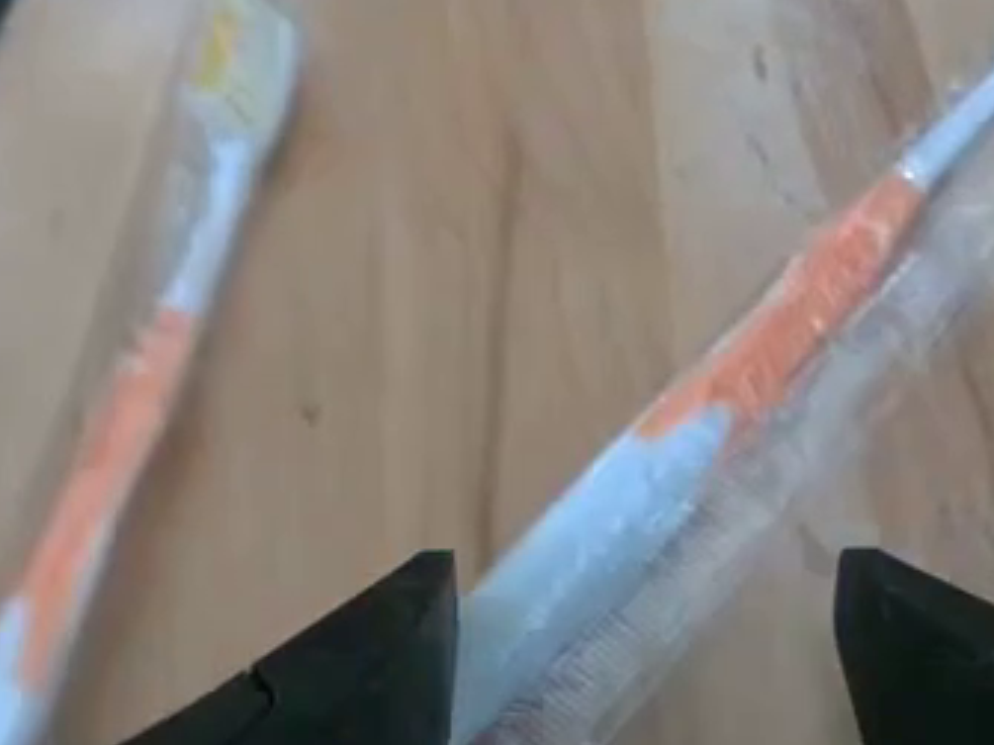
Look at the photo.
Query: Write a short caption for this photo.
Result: Wrapped toothbrushes near a gripper
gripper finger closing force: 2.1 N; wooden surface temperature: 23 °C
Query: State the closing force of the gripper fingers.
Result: 2.1 N
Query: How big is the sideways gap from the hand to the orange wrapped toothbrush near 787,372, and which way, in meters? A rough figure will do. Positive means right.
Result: +0.02
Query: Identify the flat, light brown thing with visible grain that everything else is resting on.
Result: It is a wooden surface, such as a tabletop.
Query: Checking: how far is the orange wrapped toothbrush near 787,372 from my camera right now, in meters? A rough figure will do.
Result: 0.13
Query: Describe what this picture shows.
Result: Two orange and white toothbrushes in clear plastic wrappers lie on a wooden surface, with a gripper's black fingers at the bottom edge.
